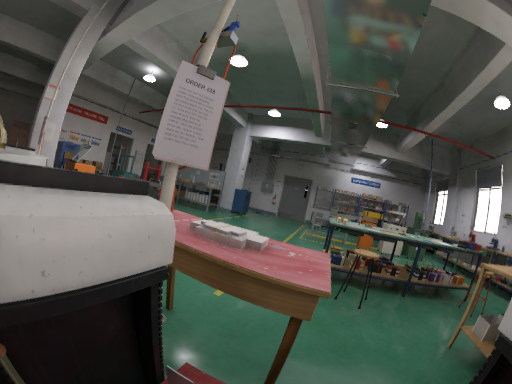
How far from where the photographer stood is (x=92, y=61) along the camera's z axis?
2.68 meters

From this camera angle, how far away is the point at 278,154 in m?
10.02

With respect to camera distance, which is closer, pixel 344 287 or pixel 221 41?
pixel 221 41

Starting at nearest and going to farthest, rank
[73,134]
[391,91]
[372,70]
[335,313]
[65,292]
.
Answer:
1. [65,292]
2. [335,313]
3. [372,70]
4. [391,91]
5. [73,134]

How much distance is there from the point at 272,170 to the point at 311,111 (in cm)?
559.8

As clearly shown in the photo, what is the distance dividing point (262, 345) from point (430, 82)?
5.20 m

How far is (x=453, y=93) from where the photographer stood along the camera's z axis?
202.9cm

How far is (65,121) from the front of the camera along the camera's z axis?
13.507ft

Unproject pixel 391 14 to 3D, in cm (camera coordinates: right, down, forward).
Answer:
(113.8, -149.1, 91.7)

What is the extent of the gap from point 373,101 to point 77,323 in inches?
139.61

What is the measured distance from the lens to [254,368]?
2.917 ft

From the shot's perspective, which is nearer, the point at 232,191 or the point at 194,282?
the point at 194,282

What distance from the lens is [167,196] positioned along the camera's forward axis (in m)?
0.59

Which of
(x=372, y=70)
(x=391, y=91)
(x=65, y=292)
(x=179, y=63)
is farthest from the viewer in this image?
(x=179, y=63)

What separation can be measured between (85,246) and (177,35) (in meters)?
4.82

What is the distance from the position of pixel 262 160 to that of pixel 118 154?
738.9cm

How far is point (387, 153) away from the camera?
5.87m

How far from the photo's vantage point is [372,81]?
200.3cm

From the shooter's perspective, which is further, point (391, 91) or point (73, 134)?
point (73, 134)

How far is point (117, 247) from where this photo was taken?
0.31 m

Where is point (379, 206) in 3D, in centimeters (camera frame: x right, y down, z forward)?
(568.8, 66.8, 799.4)

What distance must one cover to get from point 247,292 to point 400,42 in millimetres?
2351

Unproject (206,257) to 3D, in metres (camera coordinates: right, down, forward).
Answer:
(-0.177, 0.235, 0.676)
